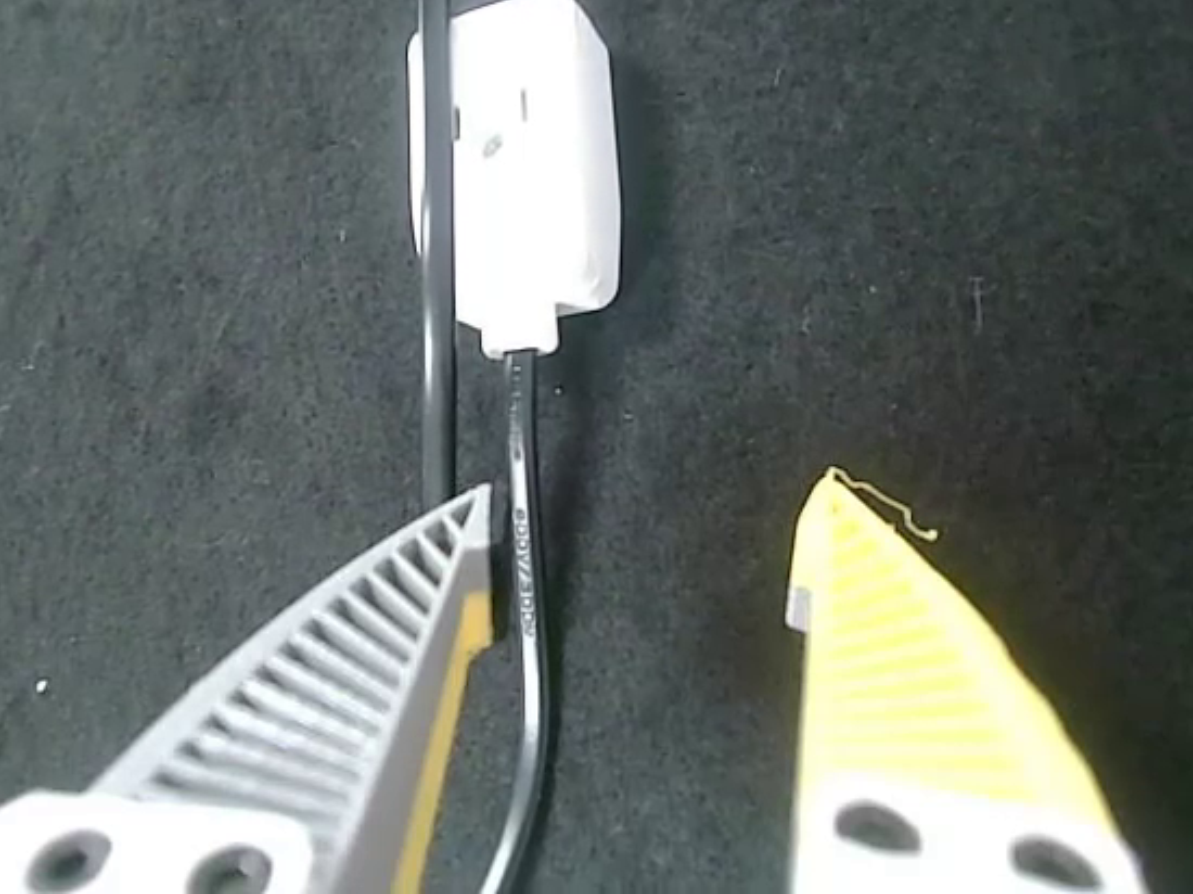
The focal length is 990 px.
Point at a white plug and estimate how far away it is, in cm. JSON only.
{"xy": [536, 179], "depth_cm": 15.0}
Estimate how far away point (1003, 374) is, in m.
0.138
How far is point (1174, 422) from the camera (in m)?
0.129
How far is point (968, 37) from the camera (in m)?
0.149
